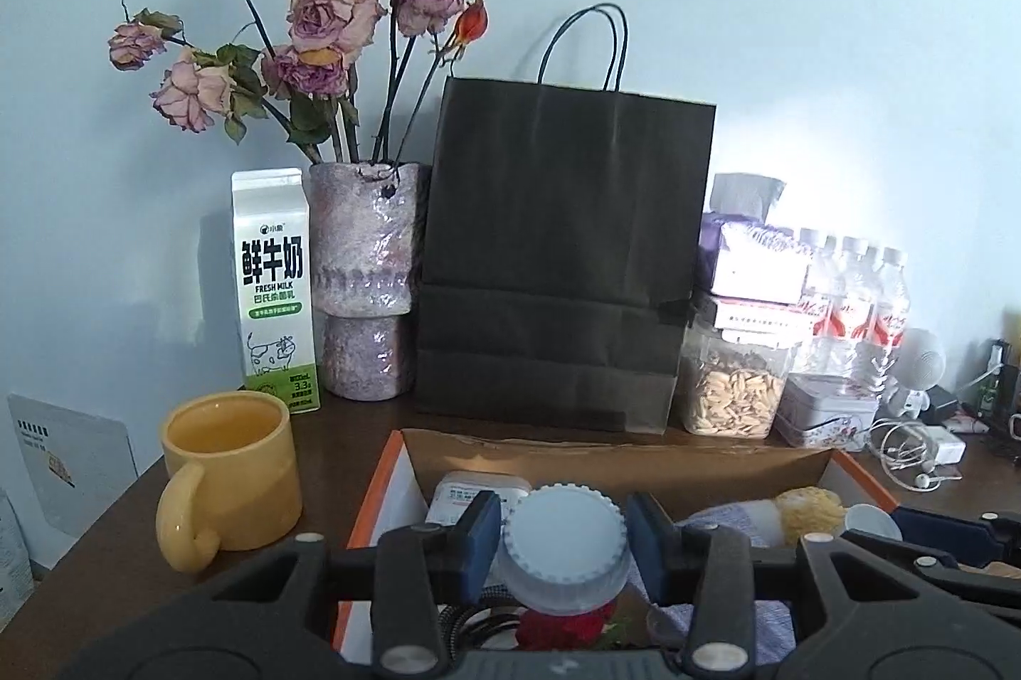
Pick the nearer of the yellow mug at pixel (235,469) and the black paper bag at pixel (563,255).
the yellow mug

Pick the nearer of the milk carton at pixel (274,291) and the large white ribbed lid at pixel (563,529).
the large white ribbed lid

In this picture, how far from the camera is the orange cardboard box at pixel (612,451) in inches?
13.8 inches

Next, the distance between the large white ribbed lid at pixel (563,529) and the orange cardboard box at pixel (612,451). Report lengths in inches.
8.7 inches

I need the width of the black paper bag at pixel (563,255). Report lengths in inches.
9.9 inches

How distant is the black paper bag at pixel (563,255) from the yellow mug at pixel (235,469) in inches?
13.1 inches

